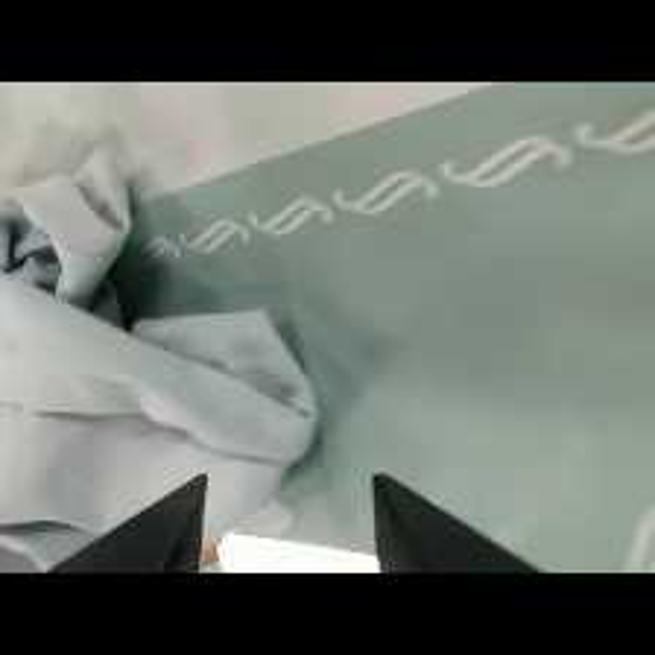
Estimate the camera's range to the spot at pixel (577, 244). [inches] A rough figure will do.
6 in
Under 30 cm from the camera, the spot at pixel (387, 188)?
yes
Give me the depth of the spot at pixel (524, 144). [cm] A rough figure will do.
17 cm
